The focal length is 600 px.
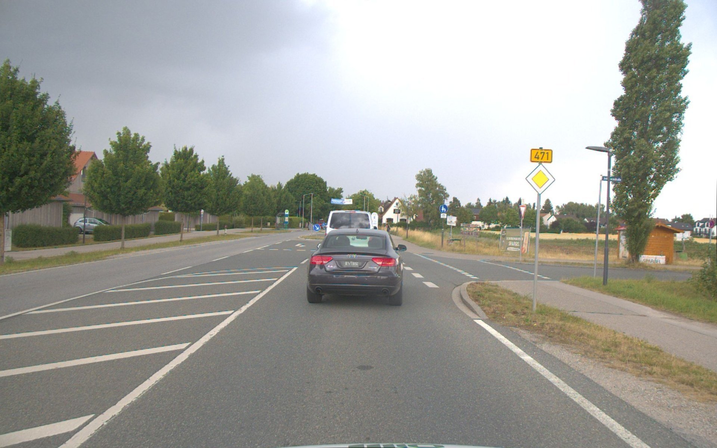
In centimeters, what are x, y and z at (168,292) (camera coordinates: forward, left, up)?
(1269, 413, -145)

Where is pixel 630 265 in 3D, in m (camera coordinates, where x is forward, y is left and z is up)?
(31.15, -13.72, -2.22)

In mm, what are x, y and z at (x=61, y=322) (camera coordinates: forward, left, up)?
(8876, 4466, -1438)

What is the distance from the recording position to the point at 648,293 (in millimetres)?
15388

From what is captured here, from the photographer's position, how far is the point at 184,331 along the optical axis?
27.4 feet

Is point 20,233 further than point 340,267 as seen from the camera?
Yes

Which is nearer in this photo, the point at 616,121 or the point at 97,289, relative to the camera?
the point at 97,289

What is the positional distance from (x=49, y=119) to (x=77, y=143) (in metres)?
1.69

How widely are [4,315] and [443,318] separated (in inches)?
277

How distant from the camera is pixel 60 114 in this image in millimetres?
23262

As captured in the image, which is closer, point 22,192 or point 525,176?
point 525,176

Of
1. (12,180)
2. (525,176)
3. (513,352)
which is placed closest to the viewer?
(513,352)

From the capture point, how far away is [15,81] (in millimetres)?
23297

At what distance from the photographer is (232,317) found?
9.67 metres

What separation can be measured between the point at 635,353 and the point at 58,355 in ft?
22.7

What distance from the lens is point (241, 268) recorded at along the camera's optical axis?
19513 mm

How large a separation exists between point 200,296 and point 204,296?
93 mm

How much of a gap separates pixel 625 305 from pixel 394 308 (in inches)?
249

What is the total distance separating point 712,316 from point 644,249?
26876 mm

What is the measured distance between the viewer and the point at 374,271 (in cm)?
1045

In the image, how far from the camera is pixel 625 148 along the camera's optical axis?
31.7 m

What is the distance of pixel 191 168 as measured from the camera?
46386mm

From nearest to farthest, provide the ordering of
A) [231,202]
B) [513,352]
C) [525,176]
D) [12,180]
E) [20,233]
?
1. [513,352]
2. [525,176]
3. [12,180]
4. [20,233]
5. [231,202]
